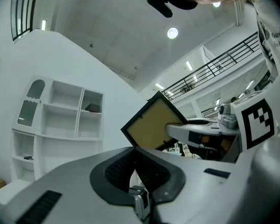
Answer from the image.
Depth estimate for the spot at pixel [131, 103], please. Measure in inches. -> It's roughly 80 in from the lens.
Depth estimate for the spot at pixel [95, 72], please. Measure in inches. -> It's roughly 62 in from the lens.
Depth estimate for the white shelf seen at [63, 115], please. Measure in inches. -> It's roughly 34 in from the lens.
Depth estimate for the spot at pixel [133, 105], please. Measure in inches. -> It's roughly 81 in from the lens.
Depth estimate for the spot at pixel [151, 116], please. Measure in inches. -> It's roughly 7 in from the lens.
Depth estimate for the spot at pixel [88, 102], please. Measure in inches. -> It's roughly 48 in from the lens.
